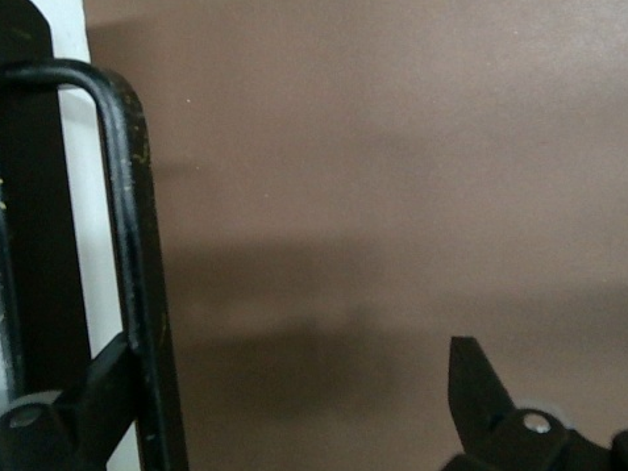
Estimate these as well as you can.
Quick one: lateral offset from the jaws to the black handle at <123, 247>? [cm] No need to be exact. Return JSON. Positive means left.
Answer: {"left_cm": 4}
